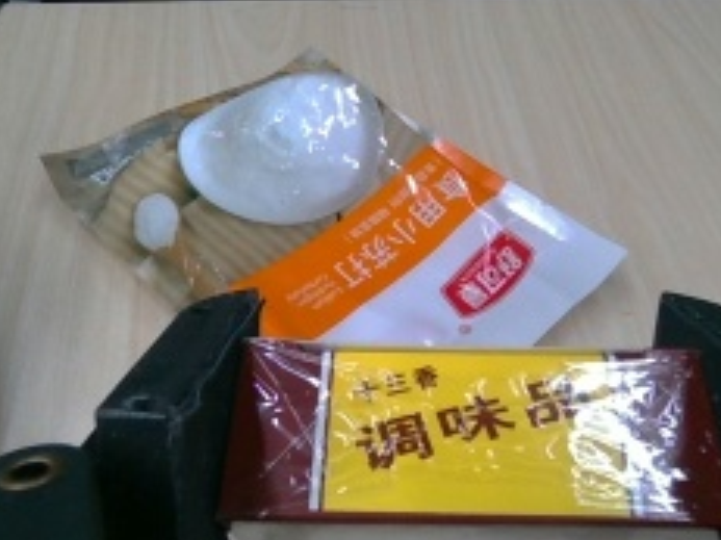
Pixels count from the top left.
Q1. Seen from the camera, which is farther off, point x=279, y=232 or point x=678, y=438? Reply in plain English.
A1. As for point x=279, y=232 and point x=678, y=438, the farther away is point x=279, y=232.

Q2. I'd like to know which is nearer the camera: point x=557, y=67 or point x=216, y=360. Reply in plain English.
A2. Between point x=557, y=67 and point x=216, y=360, the lens is nearest to point x=216, y=360.

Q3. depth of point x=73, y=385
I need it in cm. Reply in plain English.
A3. In this image, the depth of point x=73, y=385 is roughly 26.2 cm.

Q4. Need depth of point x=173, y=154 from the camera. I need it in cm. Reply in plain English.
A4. The distance from the camera to point x=173, y=154 is 29.6 cm.

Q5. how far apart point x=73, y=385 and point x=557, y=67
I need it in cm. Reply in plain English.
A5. Straight-line distance, point x=73, y=385 to point x=557, y=67: 30.0 cm.

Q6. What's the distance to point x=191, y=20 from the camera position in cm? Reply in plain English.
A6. In this image, the depth of point x=191, y=20 is roughly 39.2 cm.

